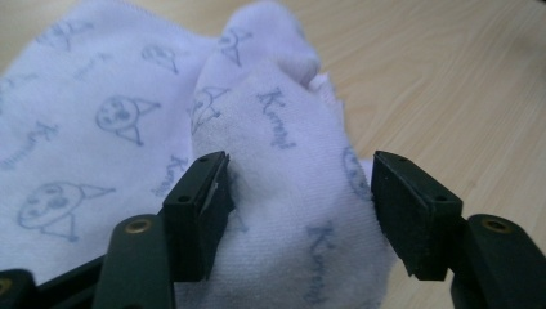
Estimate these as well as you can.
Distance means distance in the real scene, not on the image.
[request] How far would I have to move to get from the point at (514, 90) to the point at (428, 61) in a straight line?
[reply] ~0.090 m
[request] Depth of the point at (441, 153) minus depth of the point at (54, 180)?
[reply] ~0.082 m
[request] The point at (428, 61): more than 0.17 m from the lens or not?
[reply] Yes
